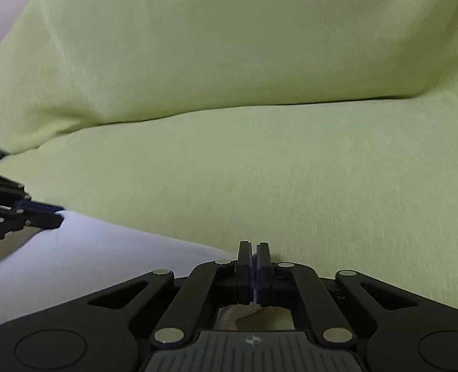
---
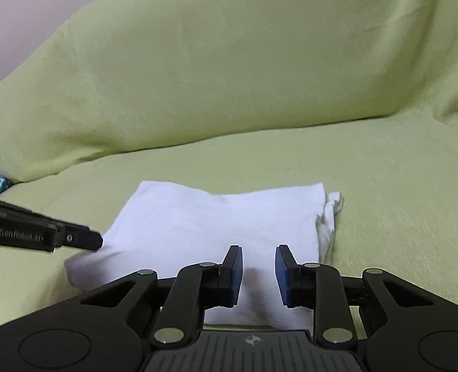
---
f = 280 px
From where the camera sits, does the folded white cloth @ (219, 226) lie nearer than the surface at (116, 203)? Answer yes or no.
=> yes
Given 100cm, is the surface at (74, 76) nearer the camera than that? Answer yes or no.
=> yes
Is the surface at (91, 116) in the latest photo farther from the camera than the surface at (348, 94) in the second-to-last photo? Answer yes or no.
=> yes
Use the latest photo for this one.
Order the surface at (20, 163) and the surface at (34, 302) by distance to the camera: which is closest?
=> surface at (34, 302)
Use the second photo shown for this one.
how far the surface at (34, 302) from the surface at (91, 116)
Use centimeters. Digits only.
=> 60.2
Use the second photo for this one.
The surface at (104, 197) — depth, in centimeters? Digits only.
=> 48.9
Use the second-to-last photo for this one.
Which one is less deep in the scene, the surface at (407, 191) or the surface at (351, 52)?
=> surface at (407, 191)
